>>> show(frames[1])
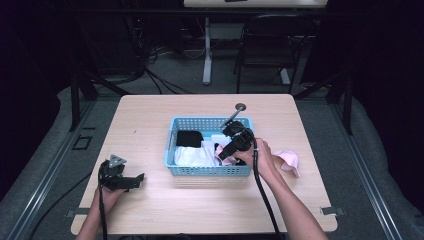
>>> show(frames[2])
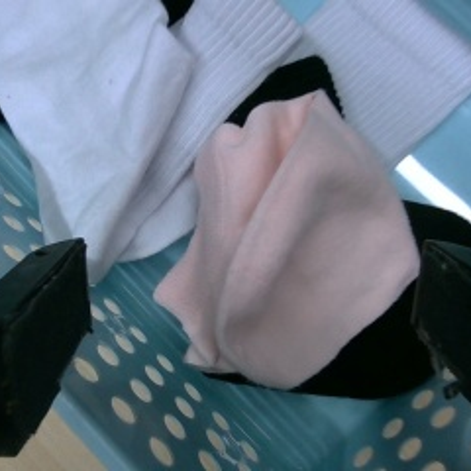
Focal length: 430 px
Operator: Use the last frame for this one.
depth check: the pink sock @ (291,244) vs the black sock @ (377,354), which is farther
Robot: The black sock.
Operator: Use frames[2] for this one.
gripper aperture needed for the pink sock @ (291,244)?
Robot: 8.5 centimeters.
